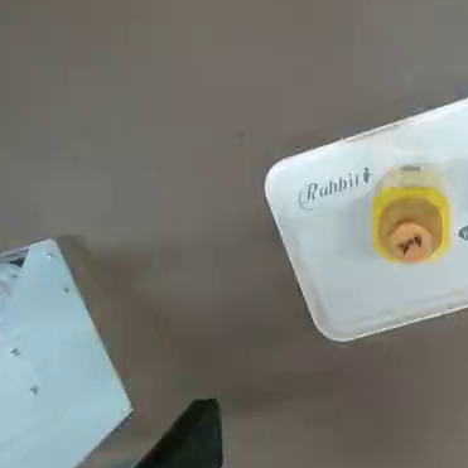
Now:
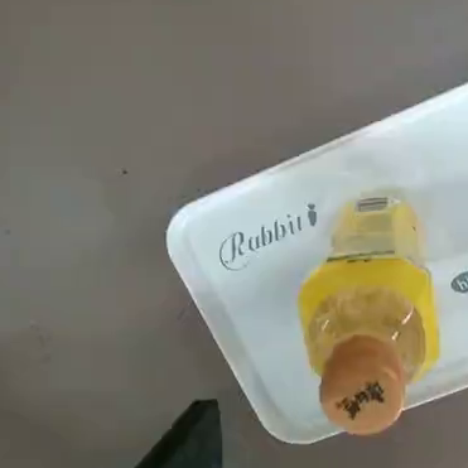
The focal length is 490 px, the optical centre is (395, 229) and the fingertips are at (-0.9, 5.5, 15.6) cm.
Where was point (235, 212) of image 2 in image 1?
[312, 168]
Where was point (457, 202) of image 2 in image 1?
[467, 175]
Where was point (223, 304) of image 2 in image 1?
[297, 232]
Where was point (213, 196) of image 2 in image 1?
[299, 155]
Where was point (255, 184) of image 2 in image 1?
[329, 150]
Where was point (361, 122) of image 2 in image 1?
[406, 114]
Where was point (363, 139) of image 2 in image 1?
[406, 126]
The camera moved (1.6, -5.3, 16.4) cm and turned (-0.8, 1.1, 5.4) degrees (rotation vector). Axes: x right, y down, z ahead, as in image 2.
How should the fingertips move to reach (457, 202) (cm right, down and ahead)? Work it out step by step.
Match in image 1: (467, 175)
Lens distortion: small
Without the rotation = (467, 175) rotated by (0.8, -1.1, -5.4) degrees = (452, 162)
Disparity in y = 162 − 202 = -40 px
Pixels from centre = 162 − 229 = -67 px
Depth = (focal length × move down − pixels from centre × move ahead) ÷ disparity = (490 × (-5.3) − (-67) × 16.4) ÷ (-40) = (-2597 − (-1098.8)) ÷ (-40) = -1498.2 ÷ (-40) = 37.5 cm
Right of the camera = (x − centre x) × depth ÷ focal length = (457 − 395) × 37.5 ÷ 490 = 4.7 cm
Down from the camera = (y − centre y) × depth ÷ focal length = (202 − 229) × 37.5 ÷ 490 = -2.1 cm
Offset = (right, down, depth) − fingertips = (4.7, -2.1, 37.5) − (-0.9, 5.5, 15.6) = (5.6, -7.6, 21.9) cm
If I closed now, would that point be between the fingertips? no
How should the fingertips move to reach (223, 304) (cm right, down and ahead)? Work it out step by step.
Match in image 1: (297, 232)
Lens distortion: small
Without the rotation = (297, 232) rotated by (0.8, -1.1, -5.4) degrees = (288, 235)
Disparity in y = 235 − 304 = -69 px
Pixels from centre = 235 − 229 = 6 px
Depth = (focal length × move down − pixels from centre × move ahead) ÷ disparity = (490 × (-5.3) − 6 × 16.4) ÷ (-69) = (-2597 − 98.4) ÷ (-69) = -2695.4 ÷ (-69) = 39.1 cm
Right of the camera = (x − centre x) × depth ÷ focal length = (223 − 395) × 39.1 ÷ 490 = -13.7 cm
Down from the camera = (y − centre y) × depth ÷ focal length = (304 − 229) × 39.1 ÷ 490 = 6.0 cm
Offset = (right, down, depth) − fingertips = (-13.7, 6.0, 39.1) − (-0.9, 5.5, 15.6) = (-12.8, 0.5, 23.5) cm
If I closed now, would that point be between the fingertips? no
